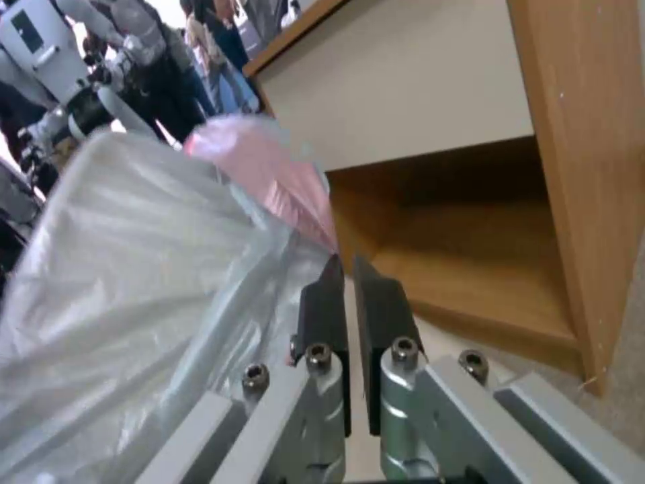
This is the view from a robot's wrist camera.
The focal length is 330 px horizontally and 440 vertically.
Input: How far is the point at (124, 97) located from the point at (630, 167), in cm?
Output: 207.8 centimetres
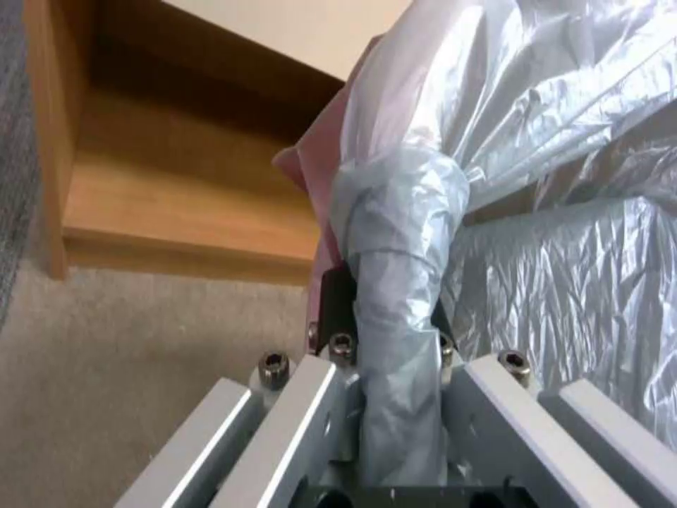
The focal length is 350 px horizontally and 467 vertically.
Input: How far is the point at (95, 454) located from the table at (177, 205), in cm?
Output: 22.6 centimetres
